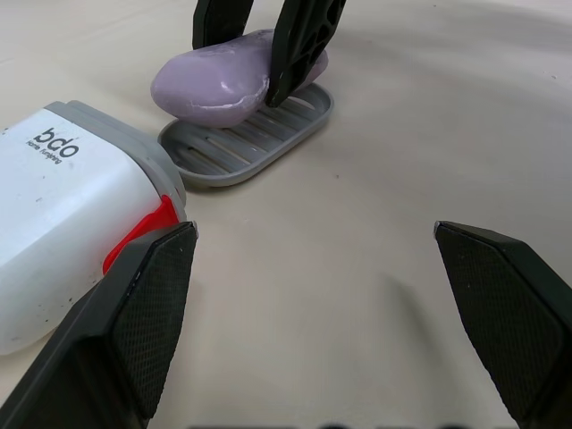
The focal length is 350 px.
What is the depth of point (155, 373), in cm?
7.1
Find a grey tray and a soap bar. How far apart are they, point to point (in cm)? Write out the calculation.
Grey tray: pixel (225, 156), depth ≈ 16.4 cm
Soap bar: pixel (211, 87), depth ≈ 13.3 cm
Gap across the image ≈ 2.1 cm
Depth gap = 16.4 − 13.3 = 3.1 cm
Distance = √(gap across the image² + depth gap²) = √(2.1² + 3.1²) = 3.7 cm
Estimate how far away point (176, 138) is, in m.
0.174
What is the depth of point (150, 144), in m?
0.122
